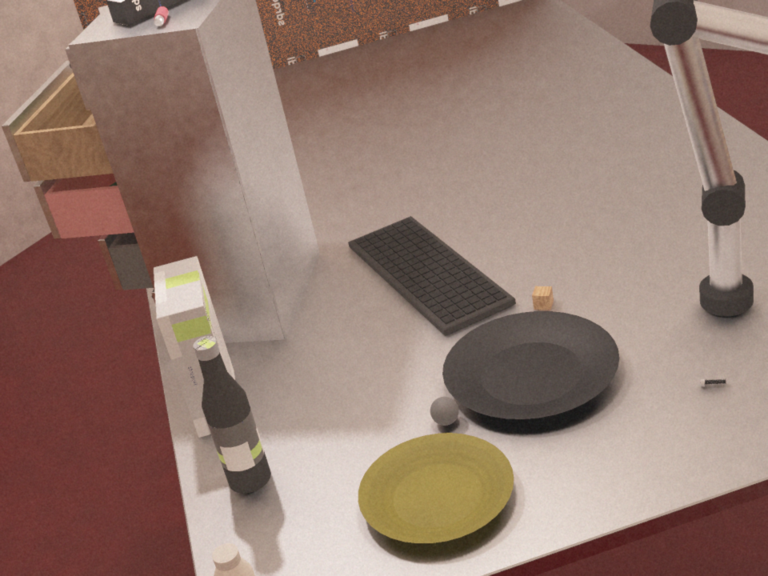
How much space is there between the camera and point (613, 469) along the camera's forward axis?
4.723ft

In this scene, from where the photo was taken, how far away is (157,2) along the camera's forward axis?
1642 mm

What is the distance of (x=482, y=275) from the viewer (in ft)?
6.075

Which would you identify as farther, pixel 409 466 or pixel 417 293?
pixel 417 293

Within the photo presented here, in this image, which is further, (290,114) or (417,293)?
(290,114)

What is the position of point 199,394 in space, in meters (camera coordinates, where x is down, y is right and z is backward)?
(0.152, -0.263, -1.616)

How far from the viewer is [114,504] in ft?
8.732

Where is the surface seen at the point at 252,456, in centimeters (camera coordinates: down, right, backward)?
(22.4, -17.5, -150.7)

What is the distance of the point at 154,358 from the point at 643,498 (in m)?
2.011

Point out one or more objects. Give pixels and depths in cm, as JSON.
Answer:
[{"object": "bottle", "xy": [230, 422], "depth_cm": 146.8}, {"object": "plate", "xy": [530, 365], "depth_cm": 164.5}]

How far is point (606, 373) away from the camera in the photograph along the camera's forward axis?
1.573 metres

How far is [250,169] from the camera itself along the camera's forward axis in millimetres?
1718

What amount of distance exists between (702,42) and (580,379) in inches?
116.63

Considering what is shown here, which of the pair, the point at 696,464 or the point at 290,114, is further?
the point at 290,114

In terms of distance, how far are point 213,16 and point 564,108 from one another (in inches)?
38.26

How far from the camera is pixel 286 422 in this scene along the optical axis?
64.82 inches

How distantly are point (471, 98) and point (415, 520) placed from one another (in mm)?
1292

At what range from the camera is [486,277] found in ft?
6.055
